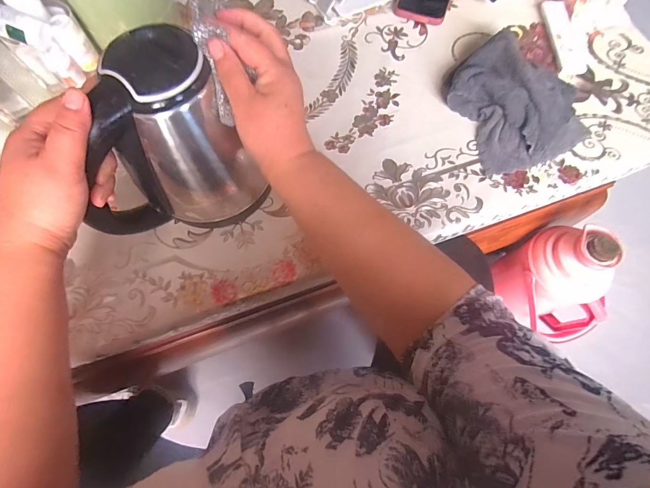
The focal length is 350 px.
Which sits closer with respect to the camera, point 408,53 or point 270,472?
point 270,472

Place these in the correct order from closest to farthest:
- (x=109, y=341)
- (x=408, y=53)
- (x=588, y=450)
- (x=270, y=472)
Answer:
(x=588, y=450), (x=270, y=472), (x=109, y=341), (x=408, y=53)

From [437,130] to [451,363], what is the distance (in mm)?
345

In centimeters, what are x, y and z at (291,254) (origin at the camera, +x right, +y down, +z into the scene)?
(-4.0, 1.3, 41.7)

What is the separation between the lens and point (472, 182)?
0.454 m

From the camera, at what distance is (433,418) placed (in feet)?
0.802

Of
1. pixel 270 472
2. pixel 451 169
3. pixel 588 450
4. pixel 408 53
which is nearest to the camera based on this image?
pixel 588 450

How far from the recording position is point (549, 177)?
18.03 inches

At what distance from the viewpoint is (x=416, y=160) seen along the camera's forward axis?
0.466 meters

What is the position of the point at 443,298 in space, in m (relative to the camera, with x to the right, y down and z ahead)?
(0.099, 0.046, 0.289)

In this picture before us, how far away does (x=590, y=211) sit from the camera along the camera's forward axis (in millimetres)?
712

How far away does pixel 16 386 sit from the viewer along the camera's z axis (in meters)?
0.234

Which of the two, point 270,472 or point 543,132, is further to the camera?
point 543,132

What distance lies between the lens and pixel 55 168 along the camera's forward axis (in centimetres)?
25.0

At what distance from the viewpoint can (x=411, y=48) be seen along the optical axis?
53.3cm

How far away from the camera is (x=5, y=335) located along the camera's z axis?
0.231 metres

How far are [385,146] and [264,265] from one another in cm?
23.0

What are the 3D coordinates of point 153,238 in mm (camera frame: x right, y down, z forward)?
(-209, -7, 422)

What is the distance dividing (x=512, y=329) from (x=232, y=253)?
0.303m

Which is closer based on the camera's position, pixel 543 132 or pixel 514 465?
pixel 514 465

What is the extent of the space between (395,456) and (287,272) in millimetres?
246

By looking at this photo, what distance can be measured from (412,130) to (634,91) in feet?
1.123

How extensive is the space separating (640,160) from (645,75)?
5.72 inches
